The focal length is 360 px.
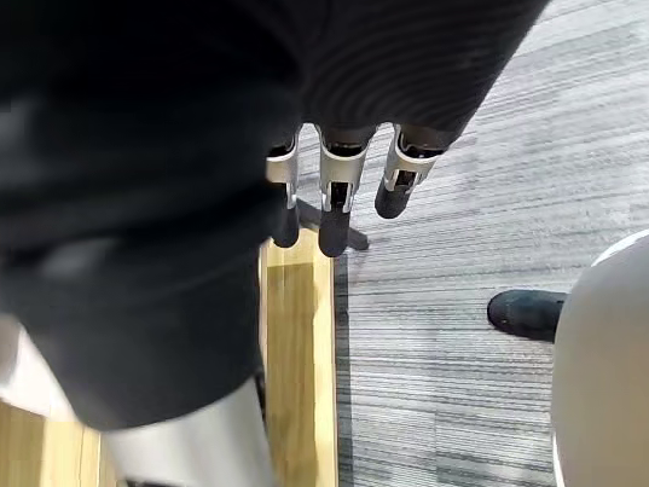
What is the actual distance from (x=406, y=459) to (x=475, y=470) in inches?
3.94

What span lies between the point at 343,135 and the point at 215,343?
7.1 centimetres

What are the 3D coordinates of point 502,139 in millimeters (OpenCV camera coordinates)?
(267, -156, 570)

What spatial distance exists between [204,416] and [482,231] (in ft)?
1.858

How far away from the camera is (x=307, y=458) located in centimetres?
52.9

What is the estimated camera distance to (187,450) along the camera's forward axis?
0.059m

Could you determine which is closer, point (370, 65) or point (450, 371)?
point (370, 65)

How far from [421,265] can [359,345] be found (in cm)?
17.3

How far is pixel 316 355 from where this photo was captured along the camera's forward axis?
554 mm

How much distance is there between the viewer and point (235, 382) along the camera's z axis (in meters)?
0.063

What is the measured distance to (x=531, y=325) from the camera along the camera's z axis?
500mm

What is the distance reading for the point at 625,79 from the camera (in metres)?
0.510

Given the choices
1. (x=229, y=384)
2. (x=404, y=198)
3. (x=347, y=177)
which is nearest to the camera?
(x=229, y=384)

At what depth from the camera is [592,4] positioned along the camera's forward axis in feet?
1.783

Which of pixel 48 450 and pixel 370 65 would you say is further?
pixel 48 450

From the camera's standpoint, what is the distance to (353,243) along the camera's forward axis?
0.628 metres

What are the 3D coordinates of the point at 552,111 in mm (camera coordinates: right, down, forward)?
(326, -188, 544)

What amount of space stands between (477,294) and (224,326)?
0.553m

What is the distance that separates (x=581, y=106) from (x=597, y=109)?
0.063 feet

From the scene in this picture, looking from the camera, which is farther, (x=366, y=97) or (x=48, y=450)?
(x=48, y=450)

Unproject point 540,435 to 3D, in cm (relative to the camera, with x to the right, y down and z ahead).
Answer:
(29.0, 25.8, 48.9)

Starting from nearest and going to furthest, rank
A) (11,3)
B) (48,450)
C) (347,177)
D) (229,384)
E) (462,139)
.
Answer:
(11,3) < (229,384) < (347,177) < (48,450) < (462,139)

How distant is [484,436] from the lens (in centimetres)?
51.9
